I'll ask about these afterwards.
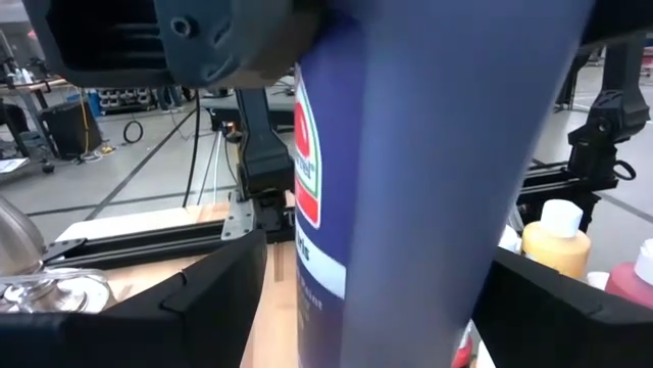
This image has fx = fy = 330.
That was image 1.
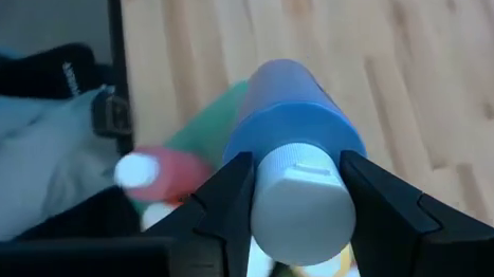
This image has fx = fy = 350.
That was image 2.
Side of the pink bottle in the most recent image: left.
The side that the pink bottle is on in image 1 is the right.
